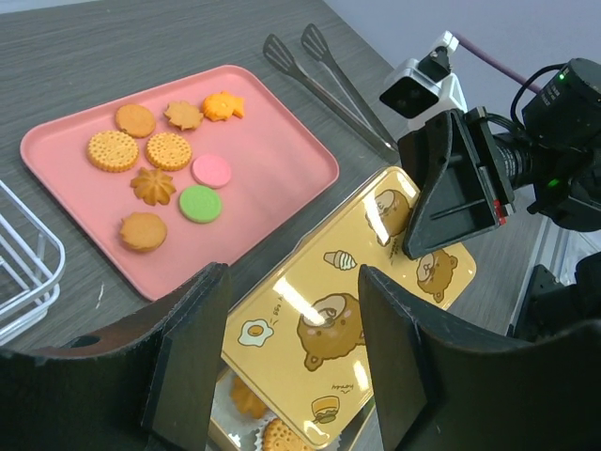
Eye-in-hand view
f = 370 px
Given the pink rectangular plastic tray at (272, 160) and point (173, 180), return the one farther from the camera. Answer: The pink rectangular plastic tray at (272, 160)
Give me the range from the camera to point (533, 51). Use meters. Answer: 0.628 meters
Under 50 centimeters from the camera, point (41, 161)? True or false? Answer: True
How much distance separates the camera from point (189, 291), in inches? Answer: 4.3 inches
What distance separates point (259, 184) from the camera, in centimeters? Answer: 44.1 centimeters
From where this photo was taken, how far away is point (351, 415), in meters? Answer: 0.255 meters
